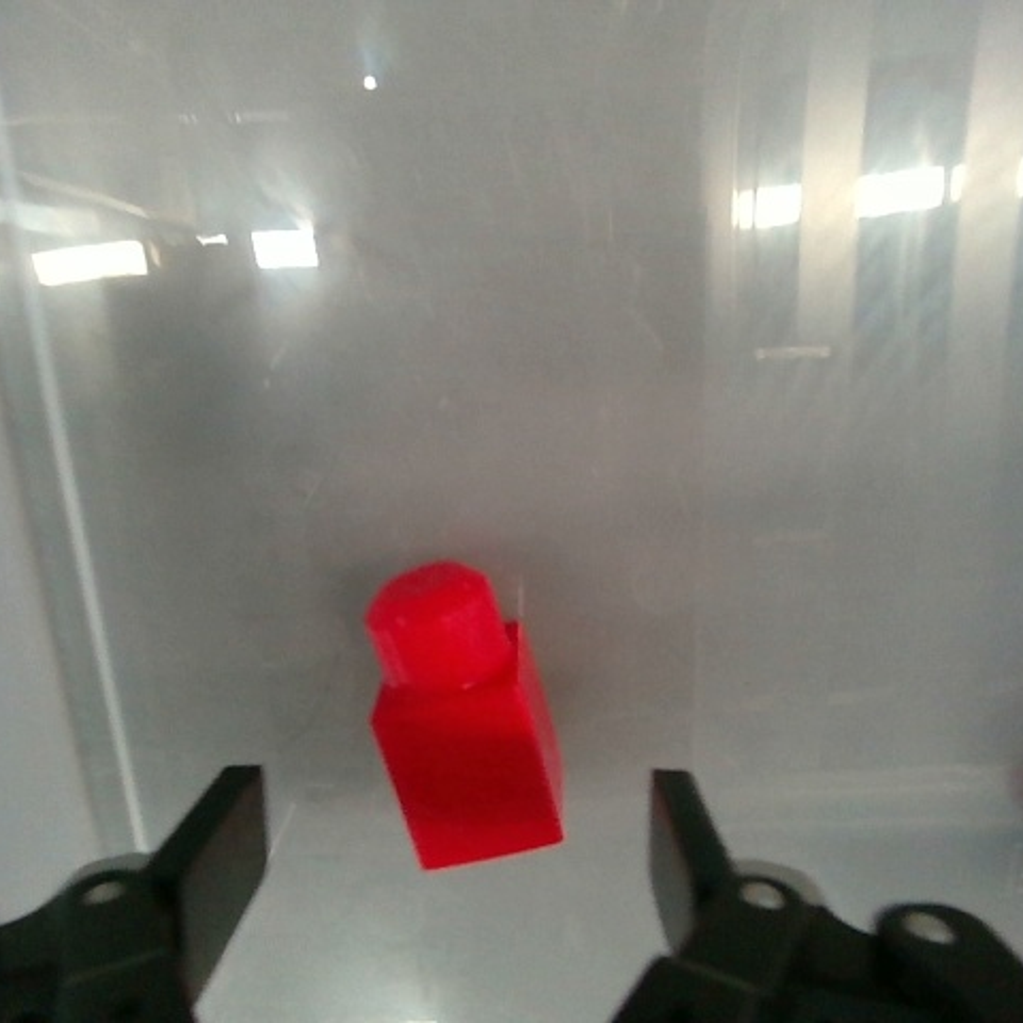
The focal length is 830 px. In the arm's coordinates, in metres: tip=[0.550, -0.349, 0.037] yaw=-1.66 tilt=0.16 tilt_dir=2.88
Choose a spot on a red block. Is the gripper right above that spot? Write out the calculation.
Red block: pixel (459, 736)
Going straight down, the gripper lands at: (455, 832)
Offset right in the image ≈ 0.002 m
Offset up in the image ≈ 0.023 m
Image right, in the arm's axes = (cos(yaw), sin(yaw)) = (cos(-1.66), sin(-1.66)) = (-0.089, -0.996)
Image up, in the arm's axes = (-sin(yaw), cos(yaw)) = (0.996, -0.089)
Move = offset right × image right + offset up × image up = 0.002 × (-0.089, -0.996) + 0.023 × (0.996, -0.089) = (0.023, -0.004) m
Goal = tip + move = (0.550, -0.349) + (0.023, -0.004) = (0.573, -0.353) m
Distance to move = √(0.023² + (-0.004)²) = 0.023 m
Lined up (within 0.02 m)? 0.023 ≥ 0.02, so no
